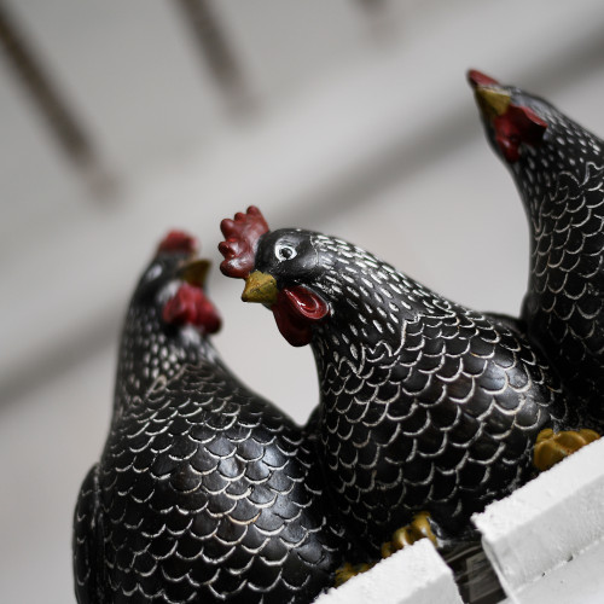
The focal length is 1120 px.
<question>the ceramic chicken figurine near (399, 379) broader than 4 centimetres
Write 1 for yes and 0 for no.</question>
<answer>1</answer>
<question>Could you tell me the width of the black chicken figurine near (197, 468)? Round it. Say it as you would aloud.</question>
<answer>eight centimetres</answer>
